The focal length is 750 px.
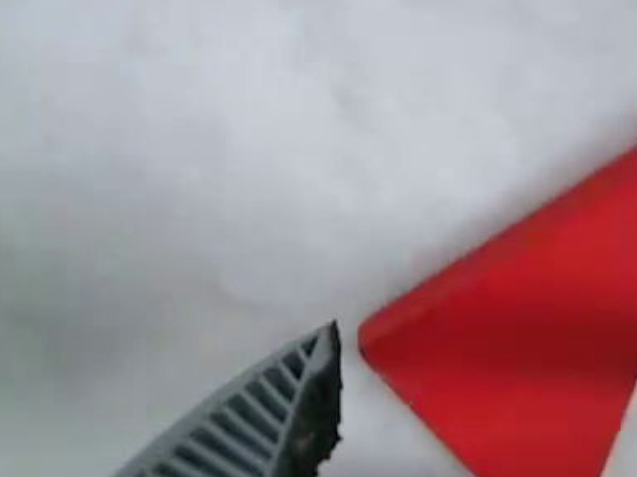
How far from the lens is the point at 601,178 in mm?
111

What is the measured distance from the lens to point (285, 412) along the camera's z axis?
0.109 m

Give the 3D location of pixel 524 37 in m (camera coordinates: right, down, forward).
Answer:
(0.029, -0.028, 0.102)

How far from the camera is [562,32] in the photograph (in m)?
0.101

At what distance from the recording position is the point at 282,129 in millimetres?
111

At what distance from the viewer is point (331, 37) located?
10.3 centimetres

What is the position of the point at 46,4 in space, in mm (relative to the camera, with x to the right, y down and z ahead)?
(-36, -32, 103)

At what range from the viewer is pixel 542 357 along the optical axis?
127 millimetres

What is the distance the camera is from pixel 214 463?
0.098 m

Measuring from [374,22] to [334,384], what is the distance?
58 millimetres

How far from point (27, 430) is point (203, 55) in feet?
0.277

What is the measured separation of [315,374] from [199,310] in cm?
2.6

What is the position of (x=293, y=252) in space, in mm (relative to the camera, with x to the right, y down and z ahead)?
(-4, 2, 123)

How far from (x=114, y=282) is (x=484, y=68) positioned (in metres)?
0.070

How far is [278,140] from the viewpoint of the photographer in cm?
11.2

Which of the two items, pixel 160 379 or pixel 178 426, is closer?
pixel 178 426

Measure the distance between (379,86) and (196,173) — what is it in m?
0.031

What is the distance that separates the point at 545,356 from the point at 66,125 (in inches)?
3.36

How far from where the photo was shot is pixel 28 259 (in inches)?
4.95

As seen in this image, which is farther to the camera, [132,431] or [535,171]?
[132,431]
